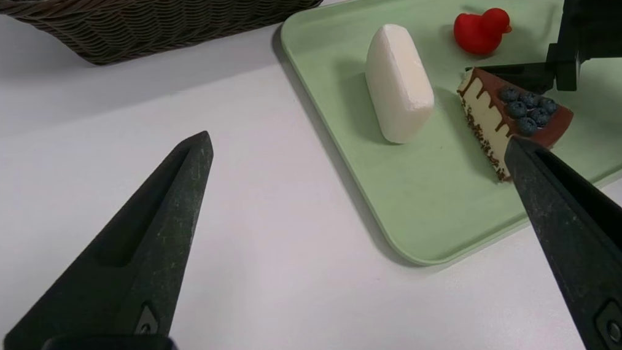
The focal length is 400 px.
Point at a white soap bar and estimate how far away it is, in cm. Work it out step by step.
Location: (396, 78)
Endpoints: (381, 28), (414, 135)
Size in pixels = sqrt((414 - 381)^2 + (135 - 28)^2) = 112 px
True size ≈ 9.2 cm
Depth = focal length * true size / size in pixels = 400 * 9.2 / 112 = 32.9 cm
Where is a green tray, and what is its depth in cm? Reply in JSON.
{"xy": [446, 210], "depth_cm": 31.6}
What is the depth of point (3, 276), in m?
0.26
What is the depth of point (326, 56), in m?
0.38
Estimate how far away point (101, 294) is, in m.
0.07
